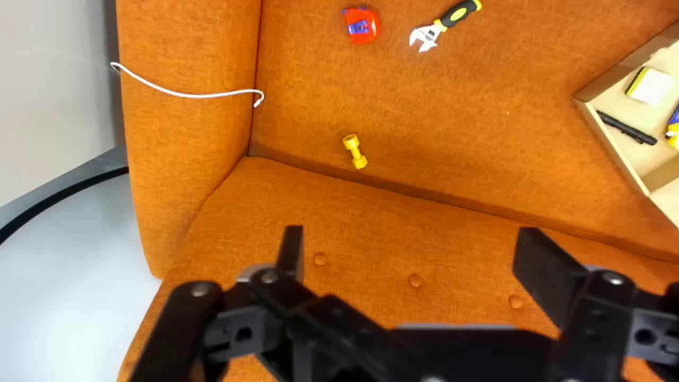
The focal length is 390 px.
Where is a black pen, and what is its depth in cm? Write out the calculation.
Pixel: (627, 128)
Edge pixels: (599, 116), (655, 144)
Size in the image = sqrt((655 - 599)^2 + (144 - 116)^2) = 63 px
Physical size ≈ 12.5 cm
Distance from the camera = focal length * physical size / size in the image = 390 * 12.5 / 63 = 77.4 cm
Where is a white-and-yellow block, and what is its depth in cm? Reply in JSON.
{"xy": [651, 86], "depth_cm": 69.6}
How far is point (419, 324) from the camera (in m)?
0.651
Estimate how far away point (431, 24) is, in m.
0.715
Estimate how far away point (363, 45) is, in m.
0.741
